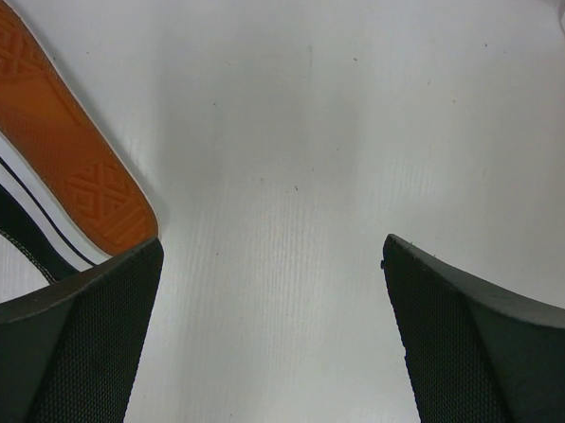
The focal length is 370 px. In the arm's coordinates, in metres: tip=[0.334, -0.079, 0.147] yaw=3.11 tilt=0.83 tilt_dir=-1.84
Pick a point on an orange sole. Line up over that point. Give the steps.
Orange sole: at (14, 87)
Where the gripper would land: (226, 209)
Gap right in the image: about -0.122 m
Gap up in the image: about 0.076 m
Image right, in the arm's axes = (cos(yaw), sin(yaw)) = (cos(3.11), sin(3.11)) = (-1.000, 0.032)
Image up, in the arm's axes = (-sin(yaw), cos(yaw)) = (-0.032, -1.000)
Move = gap right * image right + gap up * image up = -0.122 * (-1.000, 0.032) + 0.076 * (-0.032, -1.000) = (0.120, -0.080) m
New position = tip + move = (0.334, -0.079) + (0.120, -0.080) = (0.454, -0.159) m
Distance to move = sqrt(0.120^2 + (-0.080)^2) = 0.144 m
Already lined up (within 0.02 m)? 0.144 >= 0.02, so no
